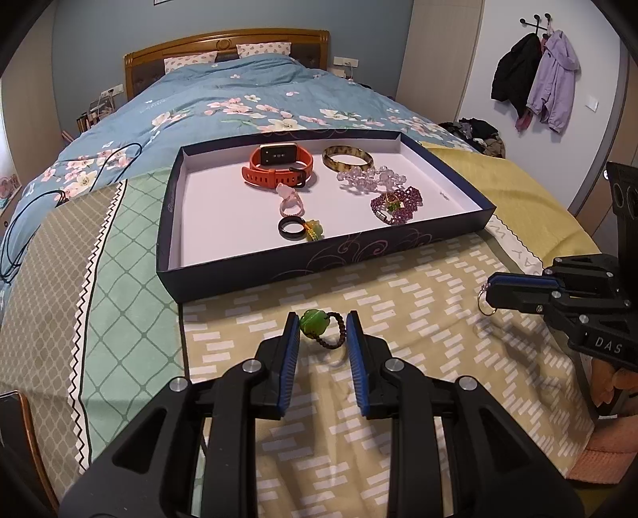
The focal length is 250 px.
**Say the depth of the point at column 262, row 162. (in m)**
0.252 m

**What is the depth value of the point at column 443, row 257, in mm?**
194 mm

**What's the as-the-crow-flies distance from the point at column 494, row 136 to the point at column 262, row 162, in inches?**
70.3 in

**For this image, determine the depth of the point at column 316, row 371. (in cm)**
12.2 cm

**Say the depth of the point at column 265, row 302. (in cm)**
14.8 cm

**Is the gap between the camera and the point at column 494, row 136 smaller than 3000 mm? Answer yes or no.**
yes

